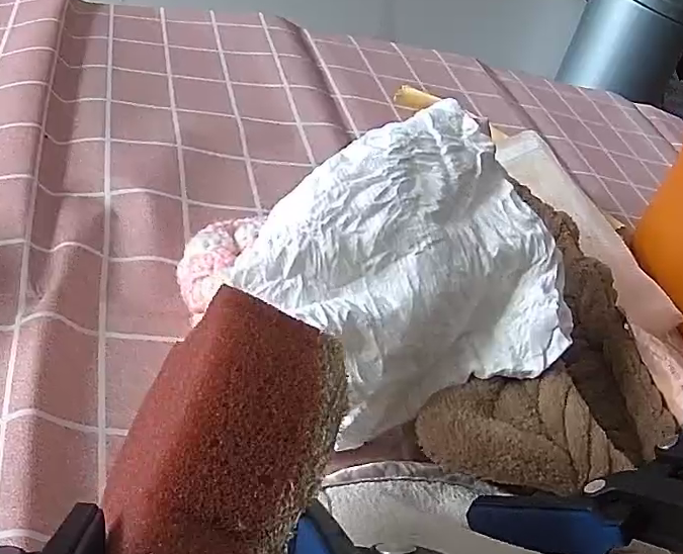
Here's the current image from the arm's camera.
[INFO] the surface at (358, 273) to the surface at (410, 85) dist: 34.8 centimeters
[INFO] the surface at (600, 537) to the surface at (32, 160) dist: 30.7 centimeters
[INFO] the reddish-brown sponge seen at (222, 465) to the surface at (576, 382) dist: 24.3 centimeters
